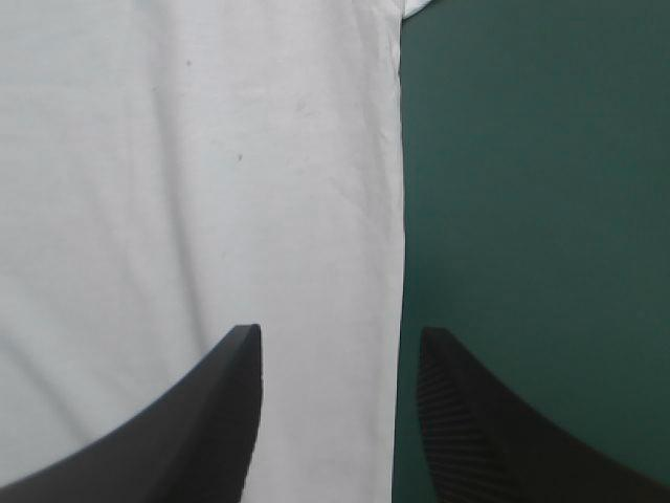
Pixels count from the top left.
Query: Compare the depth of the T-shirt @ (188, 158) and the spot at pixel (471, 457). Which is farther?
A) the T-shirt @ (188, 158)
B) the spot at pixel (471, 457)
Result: A
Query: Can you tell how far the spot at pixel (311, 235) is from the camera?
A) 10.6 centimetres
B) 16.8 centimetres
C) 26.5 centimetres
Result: C
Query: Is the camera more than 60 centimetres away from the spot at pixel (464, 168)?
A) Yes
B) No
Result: B
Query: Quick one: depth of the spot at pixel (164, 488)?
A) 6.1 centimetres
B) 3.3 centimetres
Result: A
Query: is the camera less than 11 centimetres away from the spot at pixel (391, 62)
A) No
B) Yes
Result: A
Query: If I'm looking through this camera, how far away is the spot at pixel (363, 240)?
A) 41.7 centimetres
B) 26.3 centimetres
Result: B
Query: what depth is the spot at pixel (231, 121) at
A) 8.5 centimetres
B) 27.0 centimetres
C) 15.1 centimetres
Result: B
